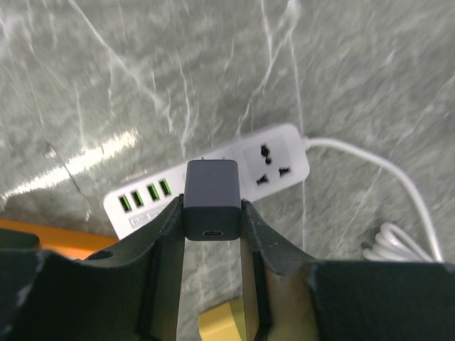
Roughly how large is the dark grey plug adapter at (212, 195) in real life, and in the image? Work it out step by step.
True span ≈ 4.1 cm
Opposite edges: (212, 160), (212, 240)
Span in pixels = 240 - 160 = 80 px
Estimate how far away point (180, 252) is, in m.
0.126
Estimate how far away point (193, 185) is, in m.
0.136
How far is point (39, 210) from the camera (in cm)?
22.3
